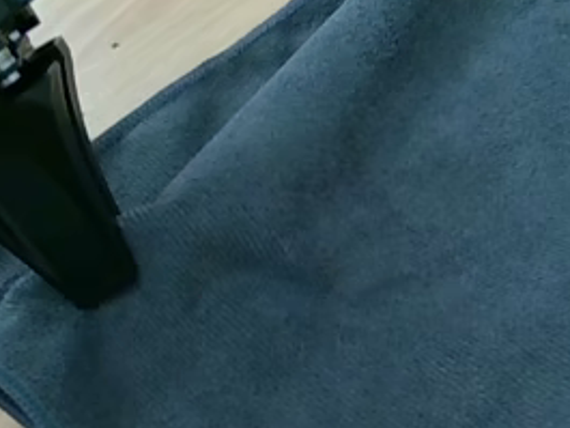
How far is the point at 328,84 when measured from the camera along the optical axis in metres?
0.341

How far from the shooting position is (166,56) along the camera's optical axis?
371 millimetres

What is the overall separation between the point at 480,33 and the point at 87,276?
19.9cm

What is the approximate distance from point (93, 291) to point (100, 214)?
0.025m

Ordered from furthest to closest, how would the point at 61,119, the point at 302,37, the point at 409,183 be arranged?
the point at 302,37 → the point at 409,183 → the point at 61,119

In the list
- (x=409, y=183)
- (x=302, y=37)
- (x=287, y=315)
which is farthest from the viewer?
(x=302, y=37)

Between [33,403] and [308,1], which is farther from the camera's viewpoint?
[308,1]

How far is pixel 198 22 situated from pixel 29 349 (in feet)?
0.591

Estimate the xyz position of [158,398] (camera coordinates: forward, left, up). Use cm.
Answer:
(26.3, 4.1, -6.0)

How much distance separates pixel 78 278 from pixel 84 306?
12 millimetres

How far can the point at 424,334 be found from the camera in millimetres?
280

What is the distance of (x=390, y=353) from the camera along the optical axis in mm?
275

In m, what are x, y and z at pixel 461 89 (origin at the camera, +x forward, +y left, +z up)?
(0.344, -0.070, 0.049)

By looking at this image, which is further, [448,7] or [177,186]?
[448,7]

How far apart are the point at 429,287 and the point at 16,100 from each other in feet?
0.484

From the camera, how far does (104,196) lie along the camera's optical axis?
0.889 feet

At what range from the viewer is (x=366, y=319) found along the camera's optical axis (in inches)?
11.17

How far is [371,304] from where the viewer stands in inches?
11.31

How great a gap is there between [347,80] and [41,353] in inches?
6.42

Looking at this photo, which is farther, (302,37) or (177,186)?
(302,37)

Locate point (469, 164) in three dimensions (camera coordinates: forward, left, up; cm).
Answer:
(32.2, -7.0, 1.8)

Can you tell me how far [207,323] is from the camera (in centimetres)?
28.1

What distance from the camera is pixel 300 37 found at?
1.198 ft
